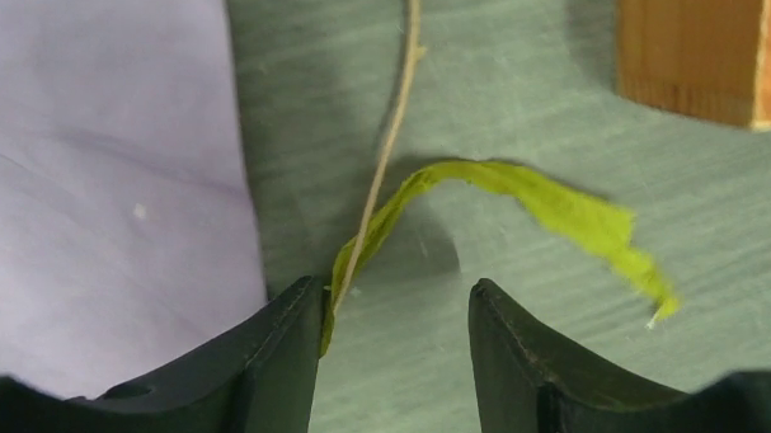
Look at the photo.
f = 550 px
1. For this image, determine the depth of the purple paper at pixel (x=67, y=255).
Close to 13.2cm.
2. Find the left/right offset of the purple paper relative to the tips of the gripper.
Just about 7.8cm left.
